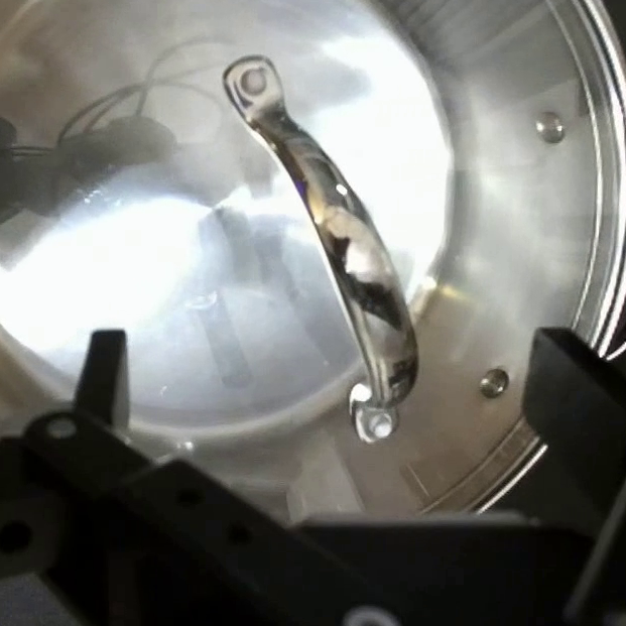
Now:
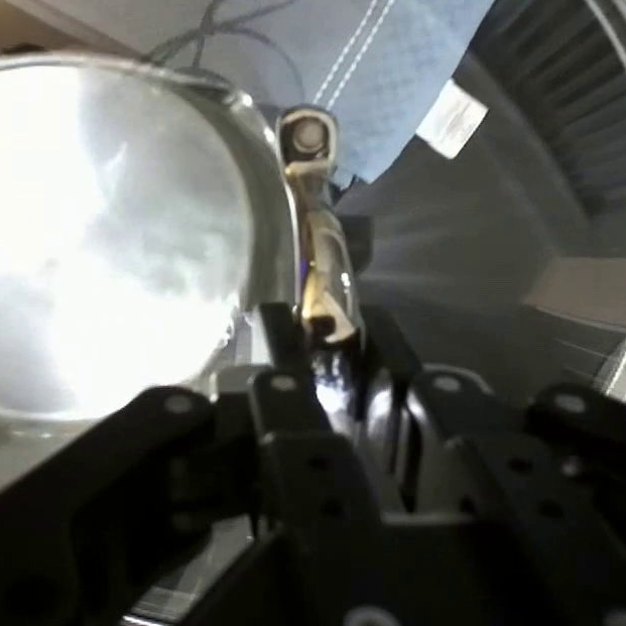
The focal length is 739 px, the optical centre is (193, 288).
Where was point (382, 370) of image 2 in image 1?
on the gripper
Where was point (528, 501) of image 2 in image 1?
on the gripper
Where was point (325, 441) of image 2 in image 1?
on the gripper
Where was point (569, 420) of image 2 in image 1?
on the gripper
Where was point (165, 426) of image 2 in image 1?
on the gripper
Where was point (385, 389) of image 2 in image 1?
on the gripper
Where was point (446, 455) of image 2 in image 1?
on the gripper
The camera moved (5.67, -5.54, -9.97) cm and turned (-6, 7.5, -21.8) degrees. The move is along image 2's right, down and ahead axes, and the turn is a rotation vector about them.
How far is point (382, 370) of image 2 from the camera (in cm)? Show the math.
Same point in image 1: it moves with the camera, so can't triangulate
Depth ≈ 14.3 cm
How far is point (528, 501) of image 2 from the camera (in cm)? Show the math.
Same point in image 1: it moves with the camera, so can't triangulate
Depth ≈ 9.1 cm
